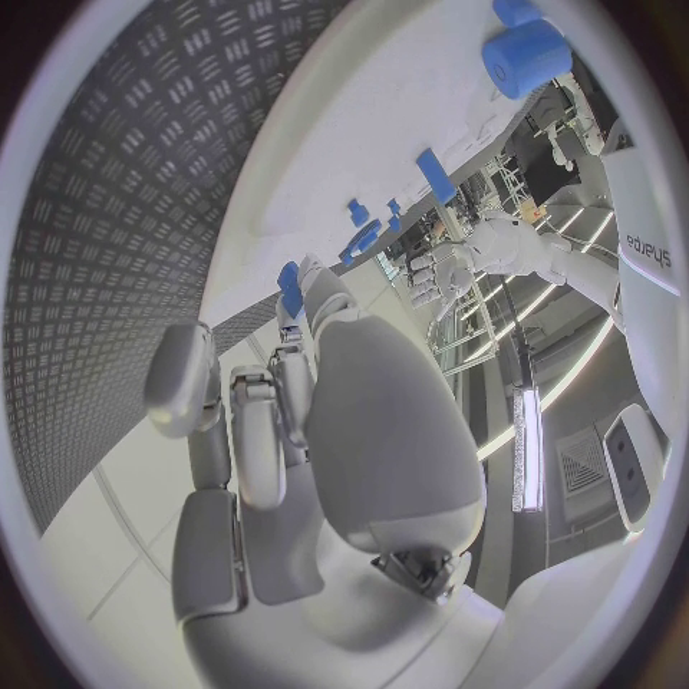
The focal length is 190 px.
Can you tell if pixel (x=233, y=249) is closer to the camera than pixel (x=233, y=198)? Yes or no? no
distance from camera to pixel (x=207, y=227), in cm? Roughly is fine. 8
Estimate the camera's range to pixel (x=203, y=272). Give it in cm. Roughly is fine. 10
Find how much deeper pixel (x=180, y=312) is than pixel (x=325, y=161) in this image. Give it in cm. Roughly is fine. 4
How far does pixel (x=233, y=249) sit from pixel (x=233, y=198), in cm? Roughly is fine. 3
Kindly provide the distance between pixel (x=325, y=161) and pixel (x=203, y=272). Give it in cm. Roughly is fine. 9
